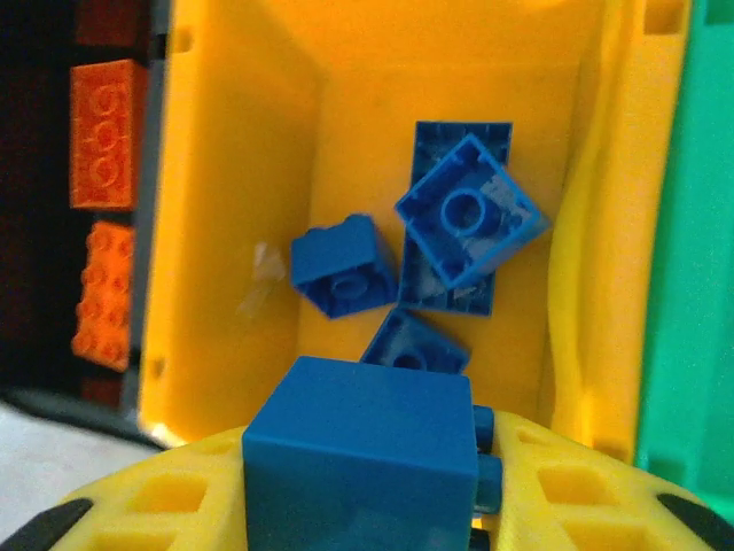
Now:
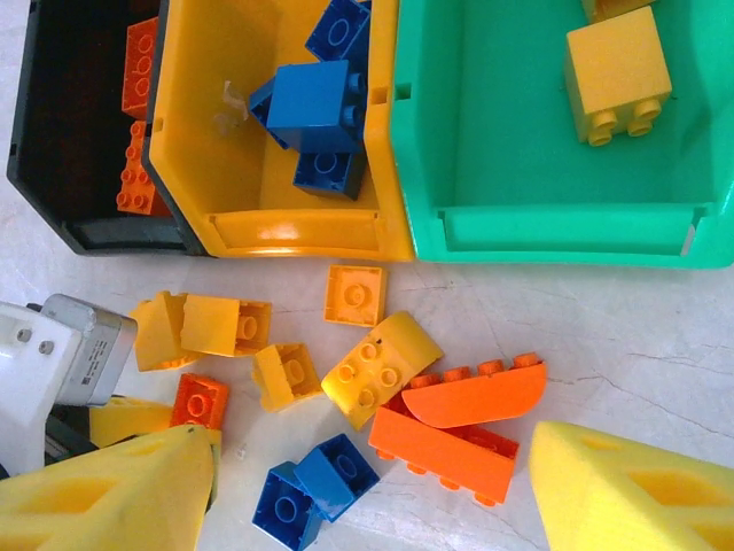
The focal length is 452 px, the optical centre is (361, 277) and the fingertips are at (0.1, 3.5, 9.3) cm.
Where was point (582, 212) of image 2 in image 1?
out of view
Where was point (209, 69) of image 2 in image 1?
[231, 245]
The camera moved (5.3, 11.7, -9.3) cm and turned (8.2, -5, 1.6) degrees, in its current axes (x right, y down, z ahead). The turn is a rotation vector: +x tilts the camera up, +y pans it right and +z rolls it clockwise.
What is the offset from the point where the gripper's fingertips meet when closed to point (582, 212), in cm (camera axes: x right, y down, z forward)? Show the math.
In image 1: out of view, so can't triangulate
Depth by eye ≈ 17.1 cm
Right of the camera = (x − centre x) × depth ÷ focal length = (582 − 361) × 17.1 ÷ 452 = 8.4 cm
Down from the camera = (y − centre y) × depth ÷ focal length = (212 − 277) × 17.1 ÷ 452 = -2.5 cm
Offset = (right, down, depth) − fingertips = (8.4, -2.5, 17.1) − (0.1, 3.5, 9.3) = (8.3, -6.0, 7.8) cm
Between the fingers? no
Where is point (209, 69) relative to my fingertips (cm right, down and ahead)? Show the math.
In image 1: (231, 245)
Lens distortion: small
Corrected for the turn = (231, 245) rotated by (-8.2, 5, -1.6) degrees = (273, 313)
Parallax in y = 313 − 69 = 244 px
Pixels from centre = 313 − 277 = 36 px
Depth = (focal length × move down − pixels from centre × move ahead) ÷ parallax = (452 × 11.7 − 36 × (-9.3)) ÷ 244 = (5288.4 − (-334.8)) ÷ 244 = 5623.2 ÷ 244 = 23.0 cm
Right of the camera = (x − centre x) × depth ÷ focal length = (209 − 361) × 23.0 ÷ 452 = -7.7 cm
Down from the camera = (y − centre y) × depth ÷ focal length = (69 − 277) × 23.0 ÷ 452 = -10.6 cm
Offset = (right, down, depth) − fingertips = (-7.7, -10.6, 23.0) − (0.1, 3.5, 9.3) = (-7.8, -14.1, 13.7) cm
Between the fingers? no
